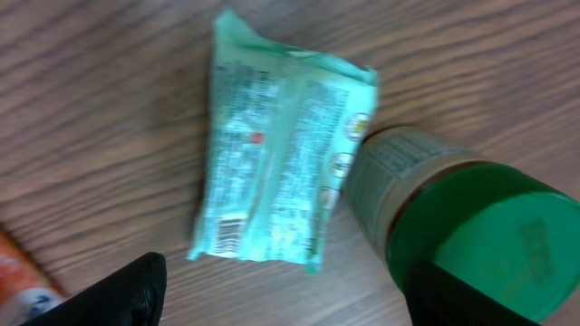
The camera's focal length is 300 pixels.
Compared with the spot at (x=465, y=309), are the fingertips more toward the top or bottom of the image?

top

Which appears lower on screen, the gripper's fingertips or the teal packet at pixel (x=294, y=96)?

the gripper's fingertips

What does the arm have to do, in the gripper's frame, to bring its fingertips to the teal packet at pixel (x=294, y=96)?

right 0.3 cm, up 4.5 cm, forward 5.1 cm

